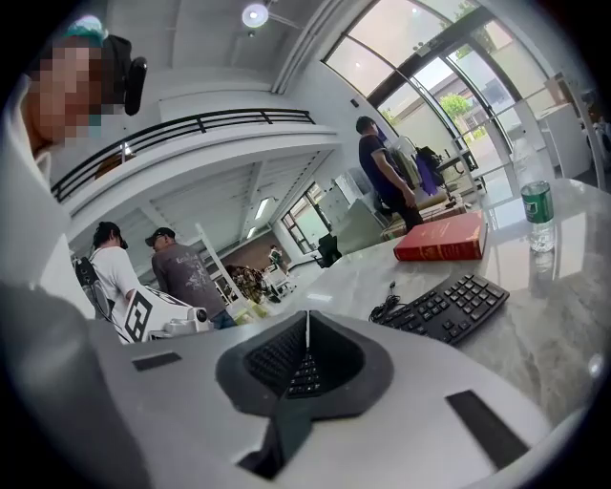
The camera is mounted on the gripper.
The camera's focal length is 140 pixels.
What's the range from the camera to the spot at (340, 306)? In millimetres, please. 442 mm
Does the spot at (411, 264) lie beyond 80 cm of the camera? no
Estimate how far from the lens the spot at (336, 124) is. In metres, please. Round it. 2.72 m
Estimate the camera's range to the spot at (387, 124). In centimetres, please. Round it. 209 cm
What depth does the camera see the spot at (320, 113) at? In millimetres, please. 2784 mm
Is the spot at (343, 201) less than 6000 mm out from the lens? yes
